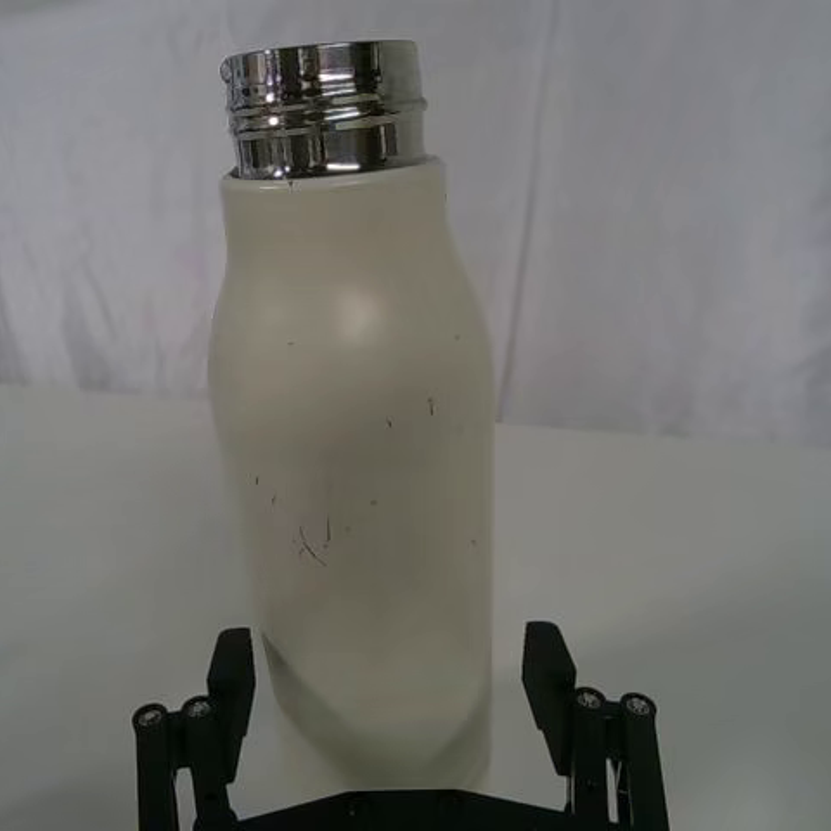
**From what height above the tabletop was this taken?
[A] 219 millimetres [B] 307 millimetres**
[A] 219 millimetres

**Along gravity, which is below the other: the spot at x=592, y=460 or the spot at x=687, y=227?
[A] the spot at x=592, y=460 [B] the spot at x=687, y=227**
[A] the spot at x=592, y=460

